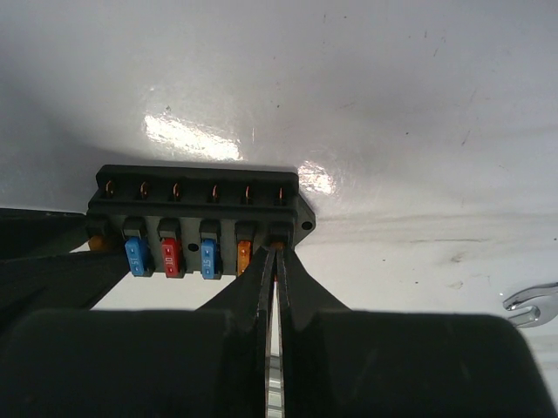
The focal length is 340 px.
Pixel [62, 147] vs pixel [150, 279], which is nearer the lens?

pixel [62, 147]

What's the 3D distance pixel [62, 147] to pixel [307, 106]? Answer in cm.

11.5

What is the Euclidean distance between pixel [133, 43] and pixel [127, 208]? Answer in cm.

6.7

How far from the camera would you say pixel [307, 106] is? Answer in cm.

14.5

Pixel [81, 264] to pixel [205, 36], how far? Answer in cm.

10.1

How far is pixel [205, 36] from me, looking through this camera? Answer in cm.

12.9

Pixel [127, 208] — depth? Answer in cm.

14.9

